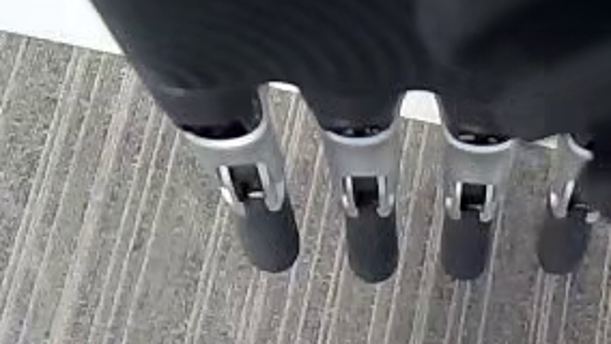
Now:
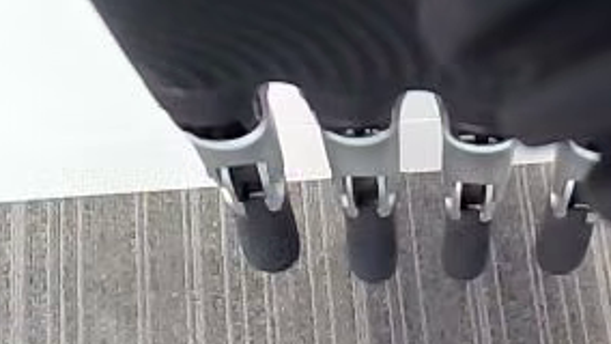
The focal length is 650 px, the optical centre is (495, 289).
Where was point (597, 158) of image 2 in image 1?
on the gripper
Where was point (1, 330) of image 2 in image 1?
[86, 177]
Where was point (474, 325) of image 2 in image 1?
[535, 307]
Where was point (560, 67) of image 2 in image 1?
on the gripper
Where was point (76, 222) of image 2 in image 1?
hidden
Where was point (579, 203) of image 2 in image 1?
on the gripper
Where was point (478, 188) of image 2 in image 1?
on the gripper
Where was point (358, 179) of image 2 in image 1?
on the gripper
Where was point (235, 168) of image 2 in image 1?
on the gripper
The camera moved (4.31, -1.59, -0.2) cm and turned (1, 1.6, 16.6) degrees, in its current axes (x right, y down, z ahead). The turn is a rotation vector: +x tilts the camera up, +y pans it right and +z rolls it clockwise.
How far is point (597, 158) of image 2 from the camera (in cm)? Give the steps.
Match in image 1: it moves with the camera, so can't triangulate
Depth ≈ 7.4 cm
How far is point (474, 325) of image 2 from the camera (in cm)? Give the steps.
Match in image 1: (535, 307)
Lens distortion: small
Corrected for the turn = (535, 307) rotated by (-1, -1.6, -16.6) degrees = (522, 309)
Parallax in x = 522 − 474 = 48 px
Pixels from centre = 522 − 495 = 27 px
Depth = (focal length × move right − pixels from centre × move ahead) ÷ parallax = (650 × 4.31 − 27 × (-0.2)) ÷ 48 = (2801.5 − (-5.4)) ÷ 48 = 2806.9 ÷ 48 = 58.5 cm
